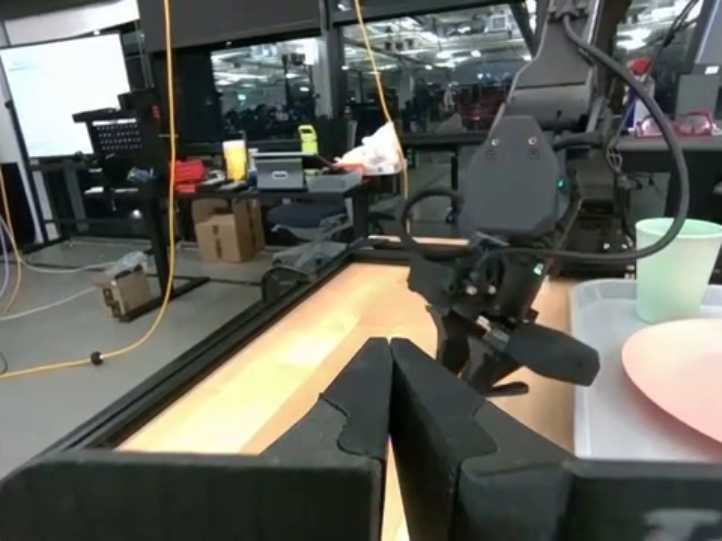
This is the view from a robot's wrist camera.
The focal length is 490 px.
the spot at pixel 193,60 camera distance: 3.46 m
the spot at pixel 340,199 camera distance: 2.15 m
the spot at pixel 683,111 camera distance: 1.10 m
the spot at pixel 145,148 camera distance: 2.30 m
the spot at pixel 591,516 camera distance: 0.04 m
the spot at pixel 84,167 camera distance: 2.48 m
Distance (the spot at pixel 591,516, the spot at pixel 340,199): 2.14 m
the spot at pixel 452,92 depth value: 3.52 m
